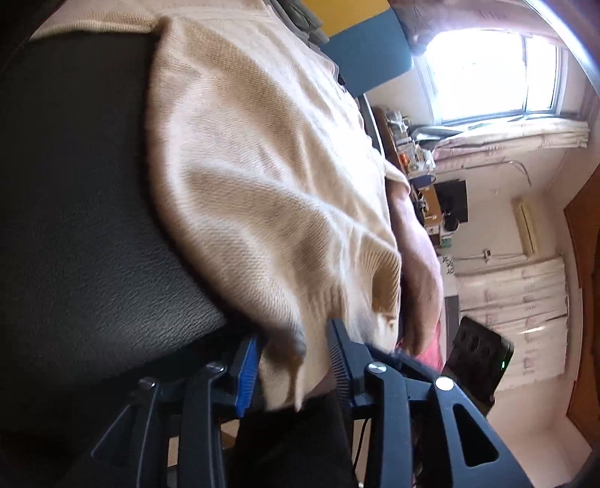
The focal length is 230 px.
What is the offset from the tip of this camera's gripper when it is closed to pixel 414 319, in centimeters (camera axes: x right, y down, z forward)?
(29.0, 10.0, 36.3)

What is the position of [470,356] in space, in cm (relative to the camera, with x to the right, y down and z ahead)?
(15.9, 8.4, 15.2)

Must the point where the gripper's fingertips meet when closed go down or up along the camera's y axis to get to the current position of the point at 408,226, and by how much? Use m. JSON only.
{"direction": "up", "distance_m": 0.129}

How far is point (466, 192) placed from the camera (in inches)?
78.90

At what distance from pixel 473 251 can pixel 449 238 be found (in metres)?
0.394

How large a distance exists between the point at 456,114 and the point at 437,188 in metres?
1.015

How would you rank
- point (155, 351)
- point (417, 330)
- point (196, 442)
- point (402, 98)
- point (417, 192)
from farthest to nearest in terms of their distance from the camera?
1. point (417, 192)
2. point (402, 98)
3. point (417, 330)
4. point (155, 351)
5. point (196, 442)

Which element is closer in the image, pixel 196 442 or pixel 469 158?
pixel 196 442

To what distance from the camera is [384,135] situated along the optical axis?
4.092ft

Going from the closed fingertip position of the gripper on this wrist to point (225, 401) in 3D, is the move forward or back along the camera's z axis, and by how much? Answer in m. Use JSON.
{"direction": "back", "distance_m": 0.070}

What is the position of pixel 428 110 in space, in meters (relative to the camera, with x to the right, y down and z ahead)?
(0.990, -1.128, 1.224)

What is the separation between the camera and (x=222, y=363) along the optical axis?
7.7 cm

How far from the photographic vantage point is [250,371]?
8.1 cm

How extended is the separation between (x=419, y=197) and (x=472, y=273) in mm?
1528

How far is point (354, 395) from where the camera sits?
0.065 metres

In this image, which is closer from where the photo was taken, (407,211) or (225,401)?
(225,401)

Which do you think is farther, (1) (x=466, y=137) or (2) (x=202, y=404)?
(1) (x=466, y=137)

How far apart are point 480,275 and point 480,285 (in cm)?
14.0

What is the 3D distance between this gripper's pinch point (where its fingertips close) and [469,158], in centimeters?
205.3

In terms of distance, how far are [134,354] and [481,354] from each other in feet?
0.797

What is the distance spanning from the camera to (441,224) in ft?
6.842

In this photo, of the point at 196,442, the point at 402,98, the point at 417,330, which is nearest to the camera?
the point at 196,442

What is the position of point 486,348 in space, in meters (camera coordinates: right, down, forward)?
(0.162, 0.071, 0.136)

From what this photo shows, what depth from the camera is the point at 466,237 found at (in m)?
2.454

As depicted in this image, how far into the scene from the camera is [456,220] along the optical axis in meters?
2.217

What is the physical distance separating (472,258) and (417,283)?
284.5cm

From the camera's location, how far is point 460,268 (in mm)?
2524
